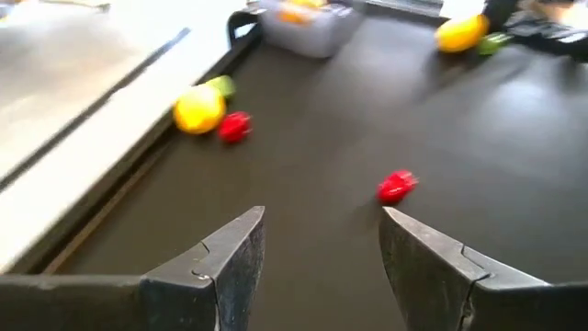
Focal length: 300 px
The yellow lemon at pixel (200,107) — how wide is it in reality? 68 mm.
